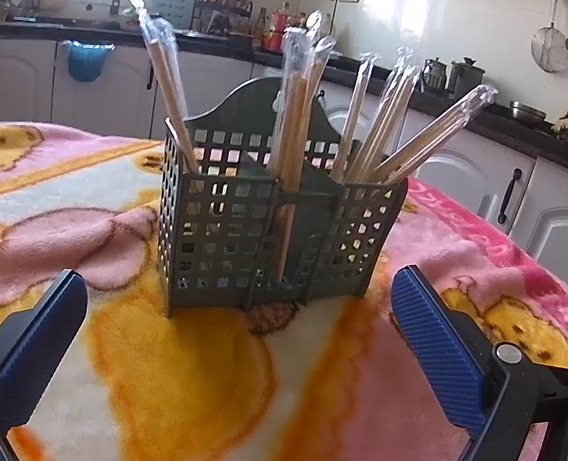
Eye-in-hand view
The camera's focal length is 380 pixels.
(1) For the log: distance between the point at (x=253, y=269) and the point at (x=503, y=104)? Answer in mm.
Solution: Approximately 1332 mm
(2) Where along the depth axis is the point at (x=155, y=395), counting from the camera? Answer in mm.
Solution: Approximately 188 mm
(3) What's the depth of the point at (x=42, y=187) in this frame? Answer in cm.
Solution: Approximately 35.2 cm
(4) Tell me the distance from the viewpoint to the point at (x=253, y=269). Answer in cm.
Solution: Approximately 26.3 cm
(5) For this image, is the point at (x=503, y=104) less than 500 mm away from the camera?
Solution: Nope
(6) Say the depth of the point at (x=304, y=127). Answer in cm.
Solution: Approximately 20.5 cm
